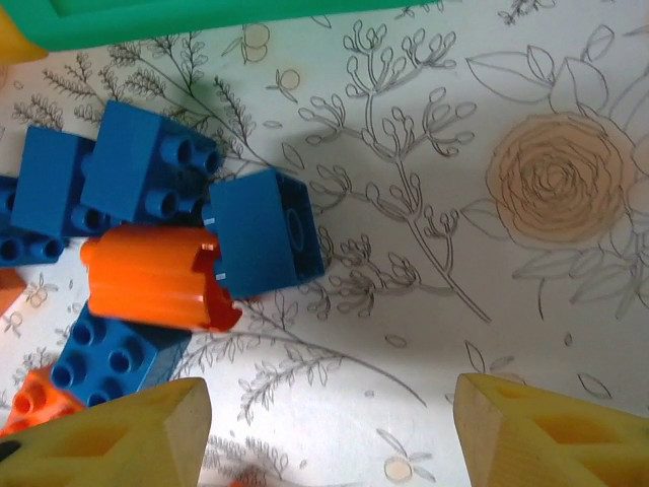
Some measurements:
Q: What's the vertical misalignment between the gripper heading and the blue brick, seen in the wrist cam in centimeters? Count up as positive.
A: +2.8
Q: Please say whether the blue brick lies to the right of the robot's hand. (yes/no)
A: no
Q: How far forward must the end effector still travel before its fingertips come level with the blue brick in centimeters?
A: 2.4
